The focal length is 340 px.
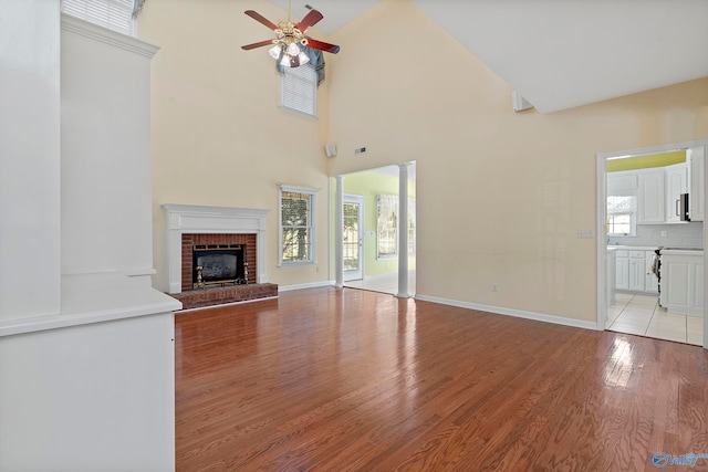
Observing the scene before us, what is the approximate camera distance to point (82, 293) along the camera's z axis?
4.69 ft

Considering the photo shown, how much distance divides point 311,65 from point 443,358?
649 centimetres

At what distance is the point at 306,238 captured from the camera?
23.4 ft

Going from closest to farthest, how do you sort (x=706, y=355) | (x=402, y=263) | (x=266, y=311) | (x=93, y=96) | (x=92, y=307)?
(x=92, y=307), (x=93, y=96), (x=706, y=355), (x=266, y=311), (x=402, y=263)

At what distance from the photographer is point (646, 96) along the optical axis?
3678 mm

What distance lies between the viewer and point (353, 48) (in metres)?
6.91

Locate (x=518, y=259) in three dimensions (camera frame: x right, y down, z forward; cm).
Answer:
(228, 32, 466)

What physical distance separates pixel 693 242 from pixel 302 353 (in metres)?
6.97

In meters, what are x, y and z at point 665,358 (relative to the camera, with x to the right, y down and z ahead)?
(2.88, 1.13, 3.10)

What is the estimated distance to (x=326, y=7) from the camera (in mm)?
6605

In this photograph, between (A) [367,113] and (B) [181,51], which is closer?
(B) [181,51]

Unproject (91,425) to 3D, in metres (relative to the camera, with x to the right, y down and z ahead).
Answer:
(-0.92, 0.66, 1.18)

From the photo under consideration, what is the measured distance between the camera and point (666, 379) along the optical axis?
2660 mm

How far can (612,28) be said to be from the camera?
8.07ft

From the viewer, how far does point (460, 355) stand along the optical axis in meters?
3.18

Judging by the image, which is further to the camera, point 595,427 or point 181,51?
point 181,51

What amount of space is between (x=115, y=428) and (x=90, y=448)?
0.09 meters

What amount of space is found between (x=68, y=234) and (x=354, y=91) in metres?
6.00

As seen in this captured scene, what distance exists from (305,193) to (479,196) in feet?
11.6

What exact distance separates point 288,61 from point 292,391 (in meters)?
4.00

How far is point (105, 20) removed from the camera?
193 inches

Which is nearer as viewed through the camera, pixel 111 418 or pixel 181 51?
pixel 111 418

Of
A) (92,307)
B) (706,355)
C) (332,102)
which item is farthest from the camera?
(332,102)
